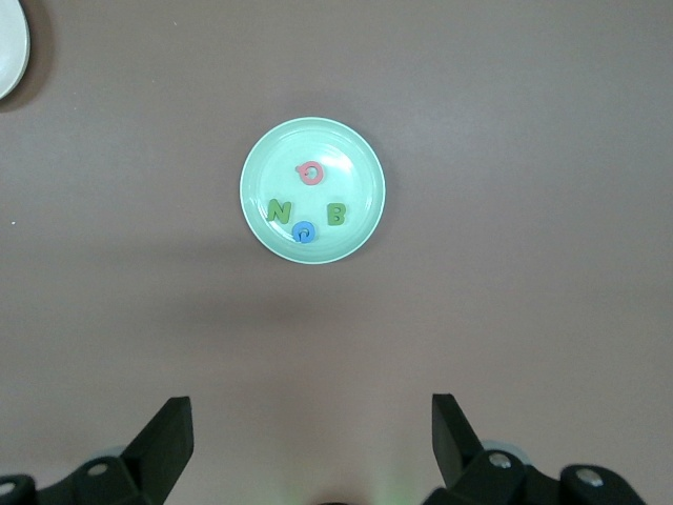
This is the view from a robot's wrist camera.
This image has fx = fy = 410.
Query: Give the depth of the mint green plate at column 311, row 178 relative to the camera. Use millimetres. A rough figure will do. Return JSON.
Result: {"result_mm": 572}
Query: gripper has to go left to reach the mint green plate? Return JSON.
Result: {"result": true}
